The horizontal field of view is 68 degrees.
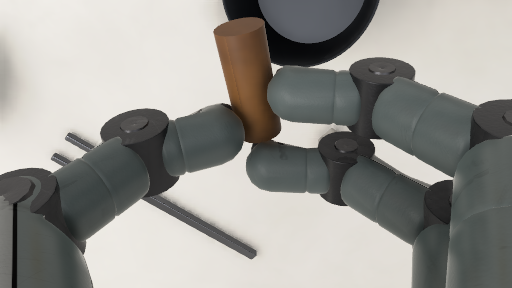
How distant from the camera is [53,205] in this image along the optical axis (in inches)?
3.17

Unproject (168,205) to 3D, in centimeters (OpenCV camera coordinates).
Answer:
(-10.7, 7.5, 46.5)

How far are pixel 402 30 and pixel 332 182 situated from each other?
0.291 meters

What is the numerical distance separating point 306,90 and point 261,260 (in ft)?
1.561

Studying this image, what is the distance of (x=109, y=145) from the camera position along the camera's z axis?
9.4 cm

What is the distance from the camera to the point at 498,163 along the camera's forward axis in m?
0.063

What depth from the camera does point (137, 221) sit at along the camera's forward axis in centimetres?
49.2

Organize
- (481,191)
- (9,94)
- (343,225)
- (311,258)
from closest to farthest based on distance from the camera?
(481,191) < (9,94) < (343,225) < (311,258)

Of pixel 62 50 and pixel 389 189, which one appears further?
pixel 62 50

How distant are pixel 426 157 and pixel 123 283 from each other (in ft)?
1.887

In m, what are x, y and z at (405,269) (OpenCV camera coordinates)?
(0.216, 0.182, 0.551)

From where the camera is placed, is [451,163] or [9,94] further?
[9,94]

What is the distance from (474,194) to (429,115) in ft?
0.081

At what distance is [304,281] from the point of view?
1.858 feet

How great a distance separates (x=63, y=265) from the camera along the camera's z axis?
0.068m

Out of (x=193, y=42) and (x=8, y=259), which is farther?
(x=193, y=42)

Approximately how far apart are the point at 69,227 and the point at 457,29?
371 mm

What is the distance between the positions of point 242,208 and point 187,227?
80mm

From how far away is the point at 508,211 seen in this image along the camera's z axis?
0.054 m

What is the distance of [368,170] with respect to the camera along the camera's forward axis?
0.100 m

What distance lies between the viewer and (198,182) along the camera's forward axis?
1.492 feet

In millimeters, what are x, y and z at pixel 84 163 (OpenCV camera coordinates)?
(-40, 5, 89)

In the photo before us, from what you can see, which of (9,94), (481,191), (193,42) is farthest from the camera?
(9,94)
